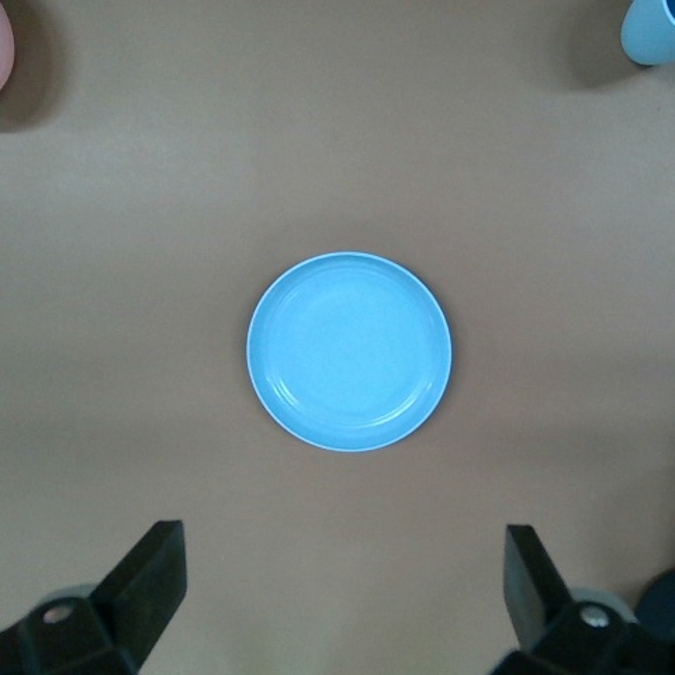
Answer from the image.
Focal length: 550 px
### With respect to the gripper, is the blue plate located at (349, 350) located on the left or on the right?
My answer: left.

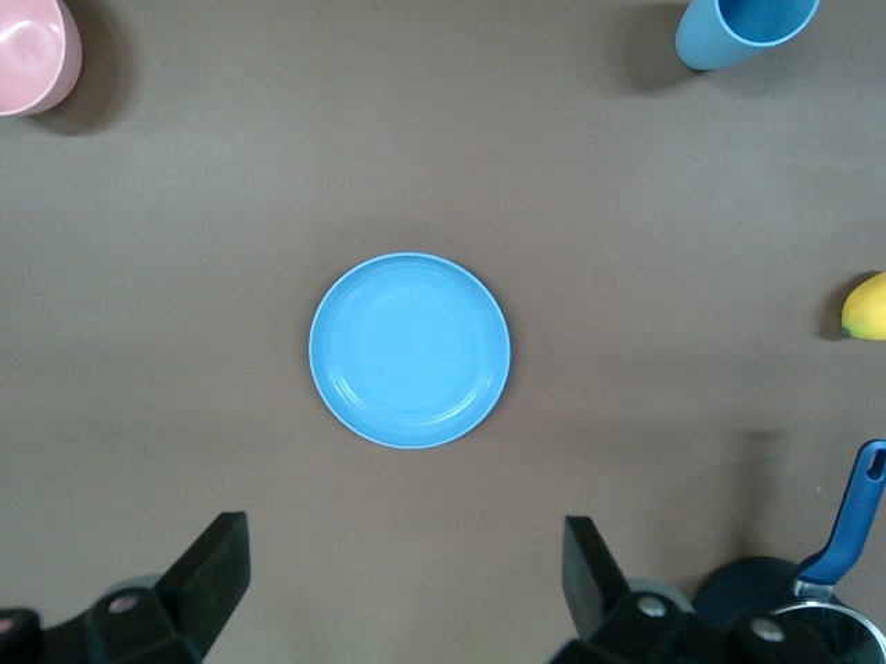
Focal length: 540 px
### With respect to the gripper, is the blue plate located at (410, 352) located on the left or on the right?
My answer: left.

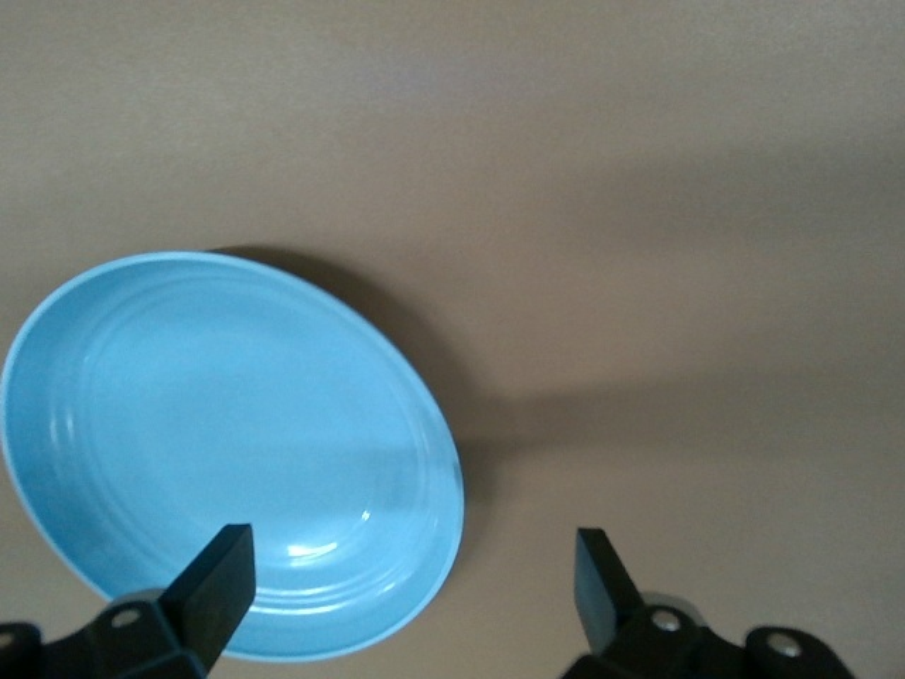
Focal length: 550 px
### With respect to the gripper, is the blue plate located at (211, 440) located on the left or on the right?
My answer: left.

